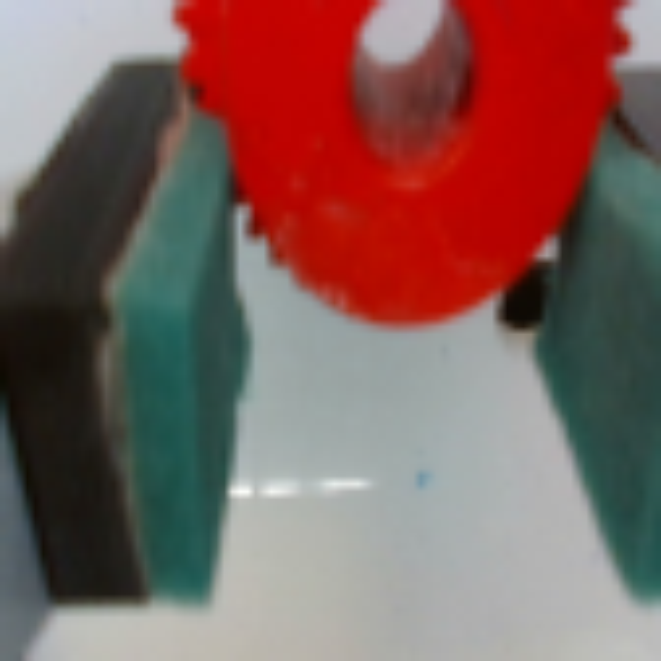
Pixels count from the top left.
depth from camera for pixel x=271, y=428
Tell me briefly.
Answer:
307mm from the camera.
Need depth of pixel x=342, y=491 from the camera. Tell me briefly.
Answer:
Its depth is about 312mm.
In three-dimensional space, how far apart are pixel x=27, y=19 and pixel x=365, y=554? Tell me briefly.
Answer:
335mm
